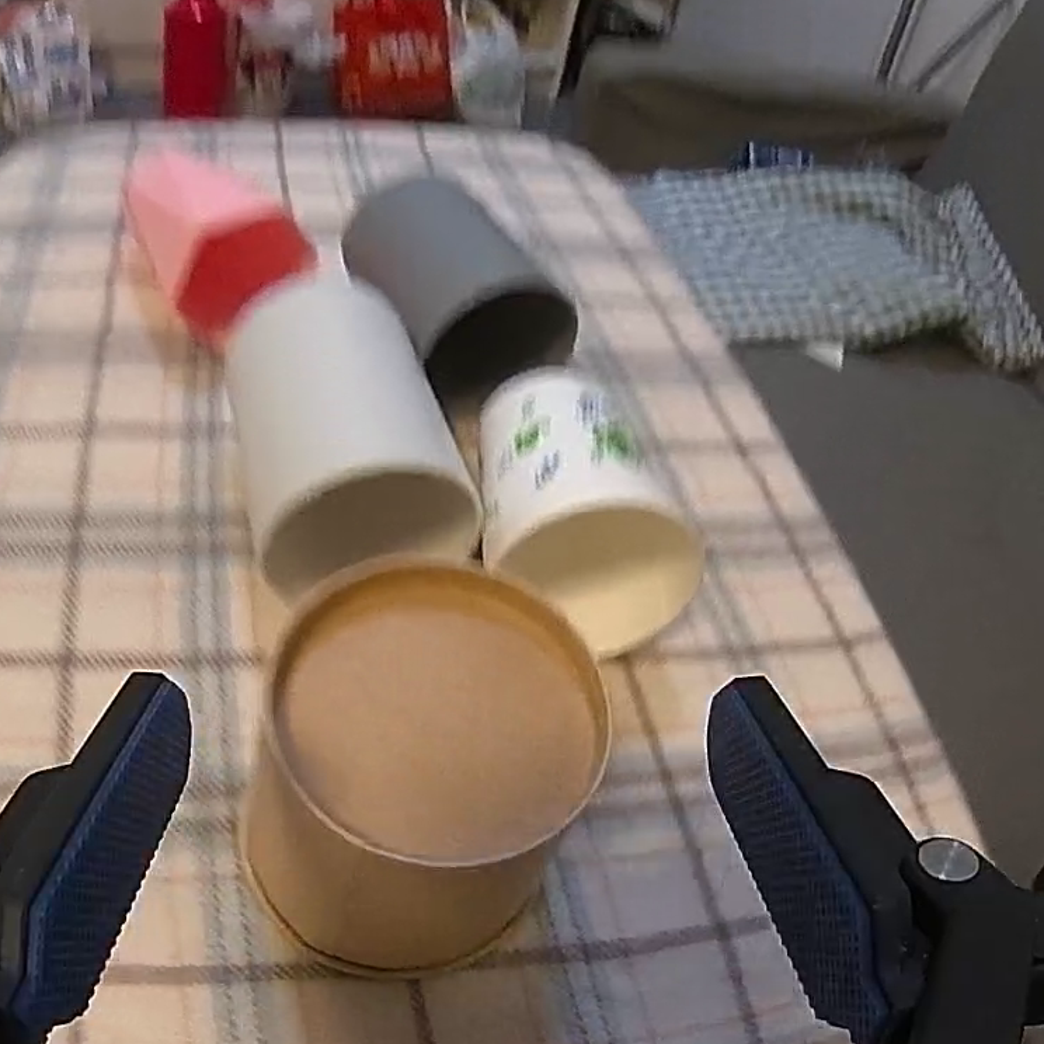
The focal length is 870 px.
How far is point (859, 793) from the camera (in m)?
0.085
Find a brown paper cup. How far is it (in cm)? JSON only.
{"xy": [435, 740], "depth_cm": 17.3}
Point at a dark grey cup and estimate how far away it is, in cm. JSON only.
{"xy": [435, 246], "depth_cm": 33.7}
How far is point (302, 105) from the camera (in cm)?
165.9
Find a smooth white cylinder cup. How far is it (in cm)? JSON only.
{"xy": [350, 455], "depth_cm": 24.3}
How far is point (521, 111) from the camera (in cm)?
184.5
